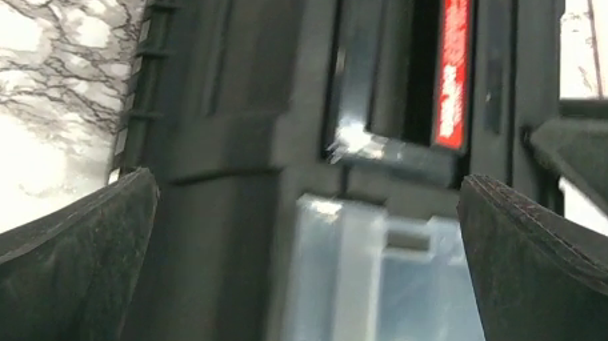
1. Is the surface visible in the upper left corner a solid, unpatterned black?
No, it is white with grey veining.
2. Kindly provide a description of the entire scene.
A black plastic case, which resembles a toolbox, fills most of the view and bears a red label with pale markings and transparent panels. It rests on a white surface with grey marble-like veining. Two dark gripper fingers extend into the view from the lower left and lower right.
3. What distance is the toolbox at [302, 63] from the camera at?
About 18cm from the camera.
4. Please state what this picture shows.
The picture shows a blurry close-up of a black plastic case with clear panels and a red label, seen between two dark gripper fingers.
